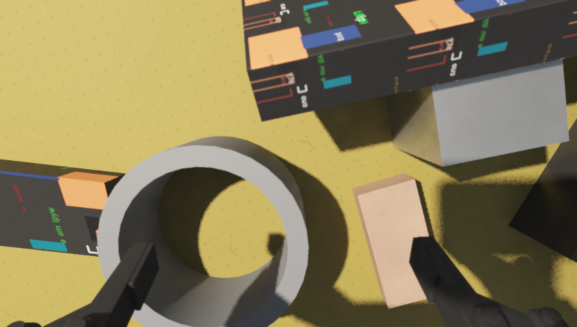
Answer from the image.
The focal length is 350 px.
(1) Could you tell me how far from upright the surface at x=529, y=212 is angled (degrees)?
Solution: 0 deg
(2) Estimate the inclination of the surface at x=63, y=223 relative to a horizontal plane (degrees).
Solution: 25 deg
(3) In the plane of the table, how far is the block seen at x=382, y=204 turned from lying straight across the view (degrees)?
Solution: 73 deg
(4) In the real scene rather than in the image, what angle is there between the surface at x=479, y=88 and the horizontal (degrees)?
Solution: 0 deg
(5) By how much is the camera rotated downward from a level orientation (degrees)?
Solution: 81 deg
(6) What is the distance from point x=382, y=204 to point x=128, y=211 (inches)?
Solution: 4.9 inches
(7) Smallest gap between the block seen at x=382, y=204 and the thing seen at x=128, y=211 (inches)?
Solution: 1.1 inches
